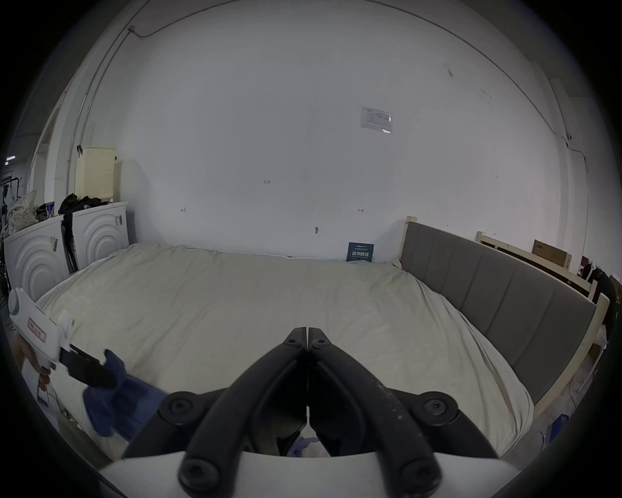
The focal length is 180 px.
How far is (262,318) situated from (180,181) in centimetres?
119.5

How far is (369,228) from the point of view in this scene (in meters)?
1.179

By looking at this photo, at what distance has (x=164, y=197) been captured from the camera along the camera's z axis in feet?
3.573

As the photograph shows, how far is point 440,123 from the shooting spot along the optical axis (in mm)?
952

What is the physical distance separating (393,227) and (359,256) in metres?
0.314

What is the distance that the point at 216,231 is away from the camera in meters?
1.169

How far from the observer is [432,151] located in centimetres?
102.4

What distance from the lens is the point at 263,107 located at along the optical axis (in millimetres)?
946

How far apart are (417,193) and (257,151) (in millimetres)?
1117

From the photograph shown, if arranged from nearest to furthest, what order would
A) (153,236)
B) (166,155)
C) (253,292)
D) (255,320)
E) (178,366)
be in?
(178,366) → (255,320) → (253,292) → (166,155) → (153,236)

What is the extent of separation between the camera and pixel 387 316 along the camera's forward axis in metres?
0.580

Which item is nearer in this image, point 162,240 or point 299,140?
point 299,140

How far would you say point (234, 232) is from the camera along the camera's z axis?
1174 mm

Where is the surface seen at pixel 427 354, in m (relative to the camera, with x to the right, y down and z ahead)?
(0.328, 0.296, 0.396)

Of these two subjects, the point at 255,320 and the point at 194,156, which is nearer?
the point at 255,320

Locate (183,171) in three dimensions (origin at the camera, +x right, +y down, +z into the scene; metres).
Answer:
(-0.924, -0.562, 1.046)

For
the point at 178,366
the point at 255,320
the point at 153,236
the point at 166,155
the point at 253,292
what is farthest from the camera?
the point at 153,236

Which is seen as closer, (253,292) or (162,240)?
(253,292)

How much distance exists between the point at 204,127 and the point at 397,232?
1552 millimetres

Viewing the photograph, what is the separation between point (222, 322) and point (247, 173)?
92.7cm

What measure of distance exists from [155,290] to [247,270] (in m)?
0.454

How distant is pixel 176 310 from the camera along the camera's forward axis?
19.07 inches

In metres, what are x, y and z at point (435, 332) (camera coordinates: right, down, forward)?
(0.408, 0.271, 0.473)
